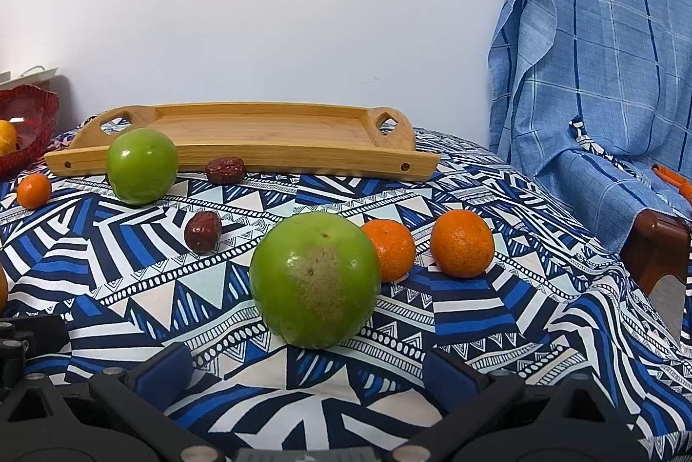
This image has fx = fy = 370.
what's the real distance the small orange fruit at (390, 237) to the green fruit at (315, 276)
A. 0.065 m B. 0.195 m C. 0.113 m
A. 0.065 m
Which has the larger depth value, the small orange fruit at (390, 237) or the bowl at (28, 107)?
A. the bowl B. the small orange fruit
A. the bowl
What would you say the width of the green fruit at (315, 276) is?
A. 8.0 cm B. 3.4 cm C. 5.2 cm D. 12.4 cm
C. 5.2 cm
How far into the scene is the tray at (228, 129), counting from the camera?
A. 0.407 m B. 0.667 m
A. 0.407 m
